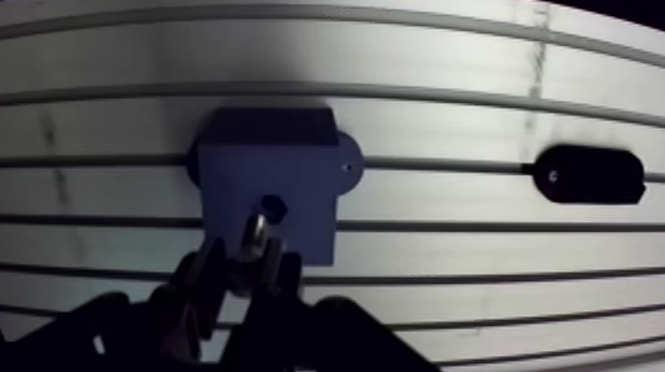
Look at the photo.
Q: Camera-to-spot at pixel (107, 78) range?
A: About 0.287 metres.
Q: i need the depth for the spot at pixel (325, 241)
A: About 0.268 metres.
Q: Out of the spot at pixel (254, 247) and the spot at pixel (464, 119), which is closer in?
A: The spot at pixel (254, 247).
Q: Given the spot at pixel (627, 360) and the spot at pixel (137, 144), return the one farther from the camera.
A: The spot at pixel (627, 360).
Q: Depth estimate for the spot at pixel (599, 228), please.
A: About 0.366 metres.
